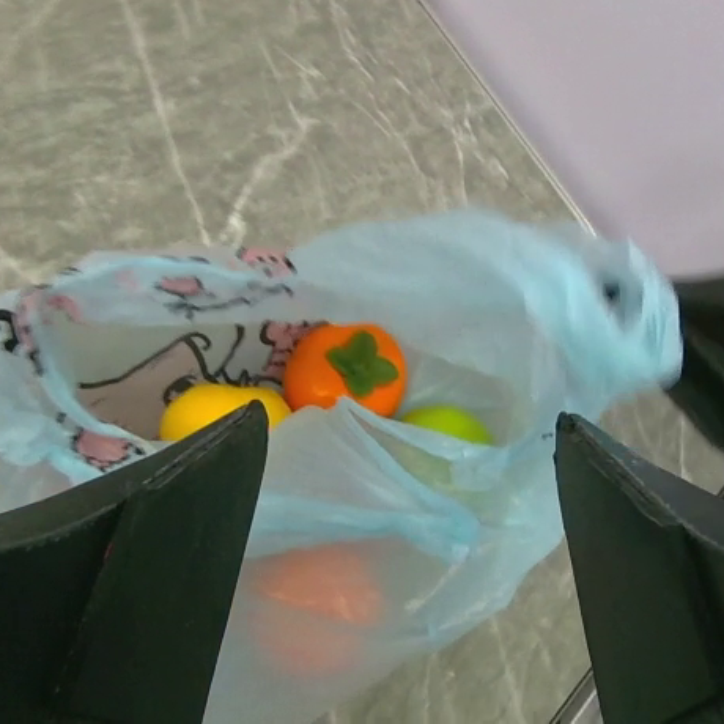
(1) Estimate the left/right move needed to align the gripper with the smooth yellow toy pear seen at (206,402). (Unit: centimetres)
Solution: left 12.6
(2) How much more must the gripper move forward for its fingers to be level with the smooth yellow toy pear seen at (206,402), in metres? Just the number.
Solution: 0.119
